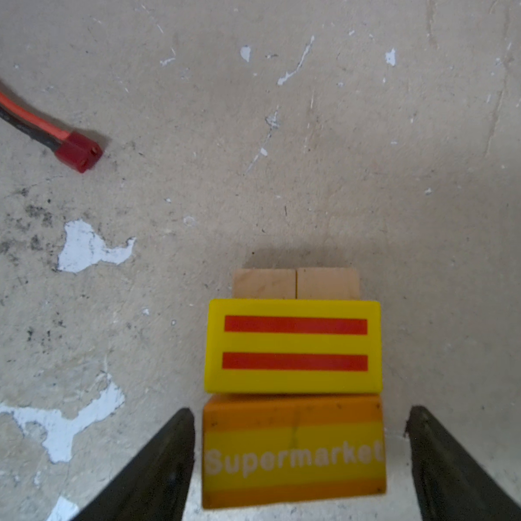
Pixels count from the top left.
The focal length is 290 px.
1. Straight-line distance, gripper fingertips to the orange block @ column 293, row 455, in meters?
0.009
